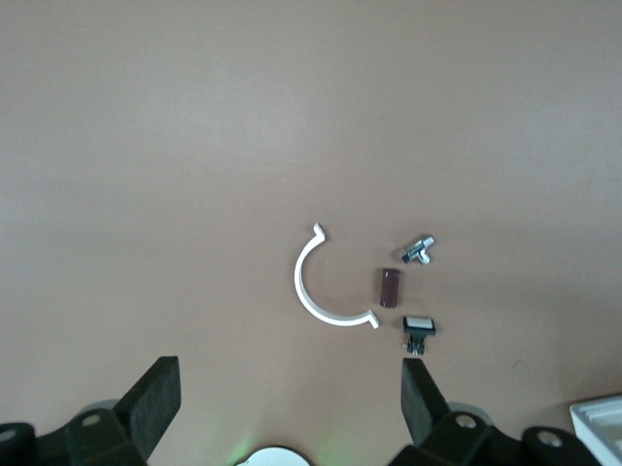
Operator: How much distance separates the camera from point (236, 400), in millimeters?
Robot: 717 millimeters
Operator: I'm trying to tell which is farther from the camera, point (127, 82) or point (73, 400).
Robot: Point (73, 400)
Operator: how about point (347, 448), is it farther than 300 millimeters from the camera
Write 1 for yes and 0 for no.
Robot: 1
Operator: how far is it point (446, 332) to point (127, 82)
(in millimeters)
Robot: 685 millimeters
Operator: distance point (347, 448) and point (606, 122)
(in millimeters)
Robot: 691 millimeters
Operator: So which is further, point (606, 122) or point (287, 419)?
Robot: Point (287, 419)
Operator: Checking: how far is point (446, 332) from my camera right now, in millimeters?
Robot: 637 millimeters
